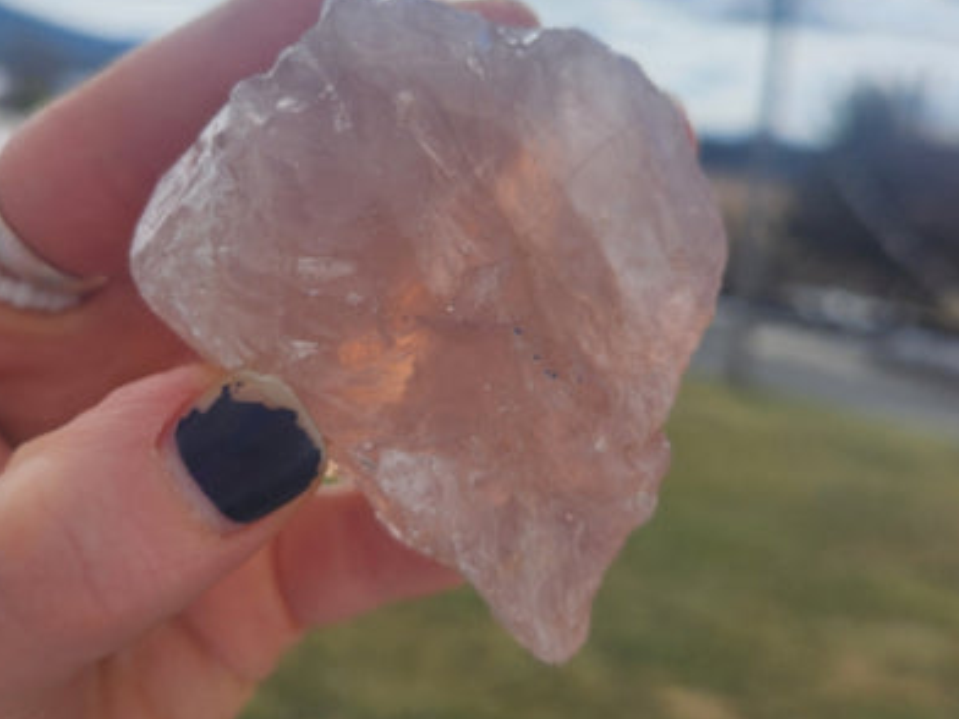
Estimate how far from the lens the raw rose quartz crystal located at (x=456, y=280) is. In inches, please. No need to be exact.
~6 inches.
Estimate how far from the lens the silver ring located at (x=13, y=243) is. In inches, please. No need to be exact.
~7 inches.
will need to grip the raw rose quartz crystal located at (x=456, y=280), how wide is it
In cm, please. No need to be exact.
~6 centimetres.
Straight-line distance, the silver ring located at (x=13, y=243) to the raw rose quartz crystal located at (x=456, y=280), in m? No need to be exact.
~0.05 metres.
